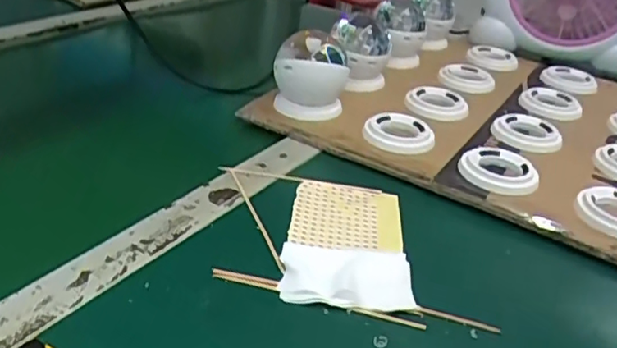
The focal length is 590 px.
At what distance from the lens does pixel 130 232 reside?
0.45m

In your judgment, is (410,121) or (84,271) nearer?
(84,271)

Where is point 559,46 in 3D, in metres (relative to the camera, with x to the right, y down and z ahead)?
(0.455, -0.231, 1.072)

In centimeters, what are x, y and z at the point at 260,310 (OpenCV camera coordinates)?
(-3.2, 9.1, 39.5)

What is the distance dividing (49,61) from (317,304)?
24.12 inches

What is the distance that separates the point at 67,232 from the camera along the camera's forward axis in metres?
0.97

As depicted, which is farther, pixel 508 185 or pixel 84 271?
pixel 508 185

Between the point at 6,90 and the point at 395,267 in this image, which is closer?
the point at 395,267

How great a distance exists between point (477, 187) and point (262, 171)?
19.9cm

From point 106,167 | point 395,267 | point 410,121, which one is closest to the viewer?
point 395,267

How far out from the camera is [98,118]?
2.827ft

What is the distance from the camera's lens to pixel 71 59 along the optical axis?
0.82m

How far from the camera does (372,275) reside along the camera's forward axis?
416mm

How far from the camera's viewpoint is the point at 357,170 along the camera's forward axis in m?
0.60

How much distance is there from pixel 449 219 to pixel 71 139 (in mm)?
602

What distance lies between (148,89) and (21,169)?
0.892ft

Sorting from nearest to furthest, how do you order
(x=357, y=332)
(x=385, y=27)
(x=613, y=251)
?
1. (x=357, y=332)
2. (x=613, y=251)
3. (x=385, y=27)

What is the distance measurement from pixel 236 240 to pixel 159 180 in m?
0.49

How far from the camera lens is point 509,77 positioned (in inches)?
34.98

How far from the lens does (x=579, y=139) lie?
0.70m

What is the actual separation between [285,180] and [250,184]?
0.03 meters

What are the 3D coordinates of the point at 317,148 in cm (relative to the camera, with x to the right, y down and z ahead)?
(0.9, -2.6, 60.9)

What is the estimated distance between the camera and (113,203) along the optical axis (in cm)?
94.1
